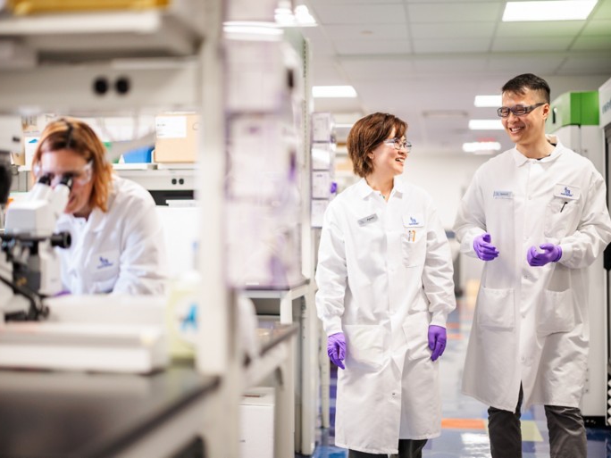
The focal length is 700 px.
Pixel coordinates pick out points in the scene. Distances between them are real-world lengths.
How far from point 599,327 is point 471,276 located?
10.1 m

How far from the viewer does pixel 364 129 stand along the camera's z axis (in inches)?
115

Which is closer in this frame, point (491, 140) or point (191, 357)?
point (191, 357)

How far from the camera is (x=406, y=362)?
275cm

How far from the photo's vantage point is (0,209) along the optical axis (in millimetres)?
1905

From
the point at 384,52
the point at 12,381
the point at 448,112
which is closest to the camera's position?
the point at 12,381

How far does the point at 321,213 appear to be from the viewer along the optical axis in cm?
404

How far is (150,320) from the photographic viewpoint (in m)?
1.58

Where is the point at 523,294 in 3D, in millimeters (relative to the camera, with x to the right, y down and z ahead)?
(903, 270, 2886)

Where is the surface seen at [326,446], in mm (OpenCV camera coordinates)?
(117, 1218, 3895)

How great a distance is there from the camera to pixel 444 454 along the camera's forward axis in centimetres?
366

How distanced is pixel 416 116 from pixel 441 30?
439 centimetres

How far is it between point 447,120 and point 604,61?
3713 mm

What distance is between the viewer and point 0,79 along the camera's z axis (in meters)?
1.43

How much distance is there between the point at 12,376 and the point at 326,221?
1684mm

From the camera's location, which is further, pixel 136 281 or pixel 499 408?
pixel 499 408

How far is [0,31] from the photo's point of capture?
1298 millimetres

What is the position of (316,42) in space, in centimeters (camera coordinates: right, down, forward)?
(11, -177, 659)

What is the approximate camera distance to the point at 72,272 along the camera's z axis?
2502 millimetres

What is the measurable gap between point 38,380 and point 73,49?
0.67 metres

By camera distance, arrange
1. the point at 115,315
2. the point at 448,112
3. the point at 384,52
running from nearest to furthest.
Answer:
the point at 115,315
the point at 384,52
the point at 448,112

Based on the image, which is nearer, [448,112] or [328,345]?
[328,345]

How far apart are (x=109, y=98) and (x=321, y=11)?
4537 millimetres
